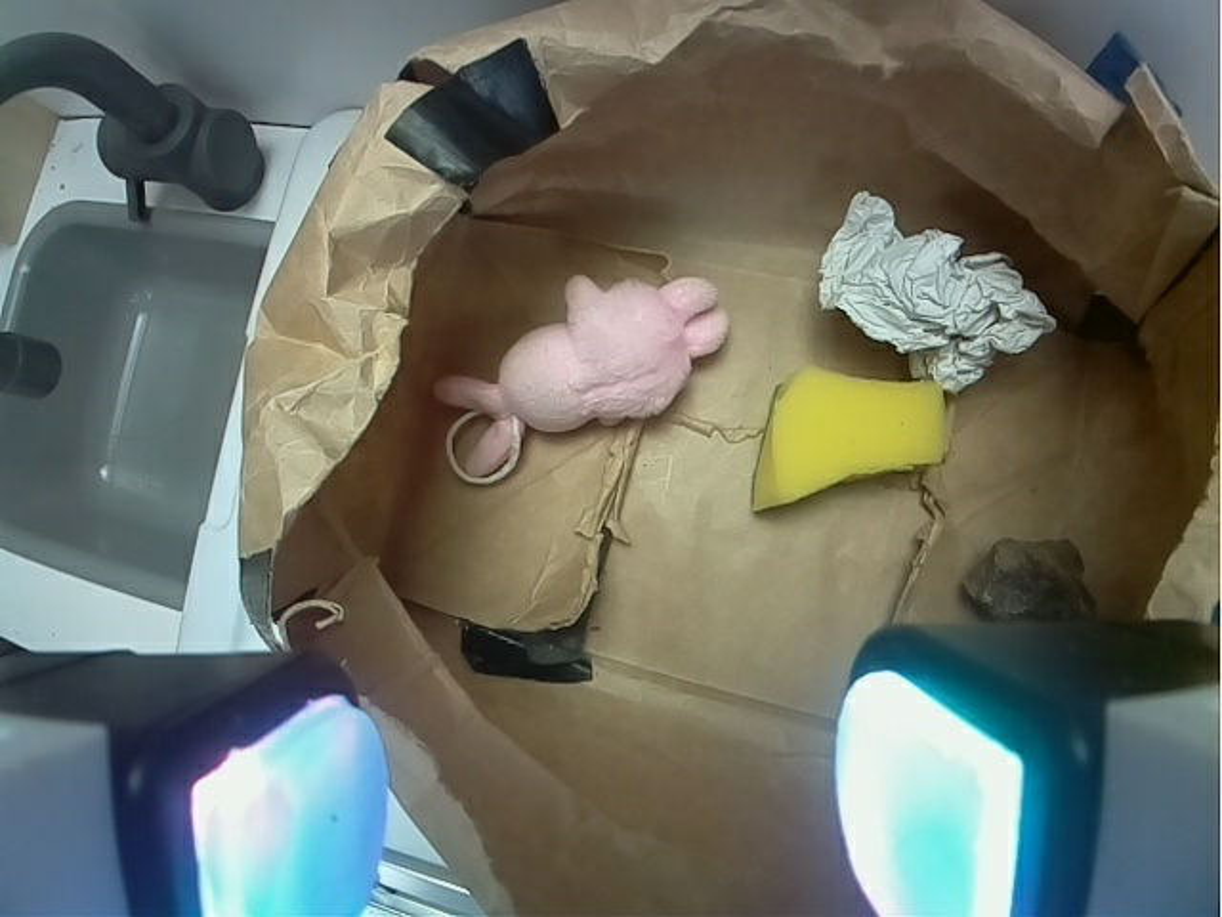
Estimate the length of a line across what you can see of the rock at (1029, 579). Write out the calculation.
Actual span ≈ 3.6 cm
Opposite edges: (965, 579), (1083, 579)
Span in the image = 1083 - 965 = 118 px
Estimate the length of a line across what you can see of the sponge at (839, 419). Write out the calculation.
Actual span ≈ 3.7 cm
Opposite edges: (826, 369), (856, 480)
Span in the image = √((856 - 826)² + (480 - 369)²) = 115 px
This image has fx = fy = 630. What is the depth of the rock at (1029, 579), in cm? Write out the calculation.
Distance = focal length · actual span / span in the image = 630 · 3.6 / 118 = 19.2 cm
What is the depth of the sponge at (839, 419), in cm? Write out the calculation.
Distance = focal length · actual span / span in the image = 630 · 3.7 / 115 = 20.3 cm
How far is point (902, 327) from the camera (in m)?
0.188
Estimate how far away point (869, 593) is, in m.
0.221
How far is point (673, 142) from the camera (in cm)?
21.6
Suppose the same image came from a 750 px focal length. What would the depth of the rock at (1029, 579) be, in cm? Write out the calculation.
Distance = focal length · actual span / span in the image = 750 · 3.6 / 118 = 22.9 cm
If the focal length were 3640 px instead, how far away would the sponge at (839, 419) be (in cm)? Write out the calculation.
Distance = focal length · actual span / span in the image = 3640 · 3.7 / 115 = 117.1 cm
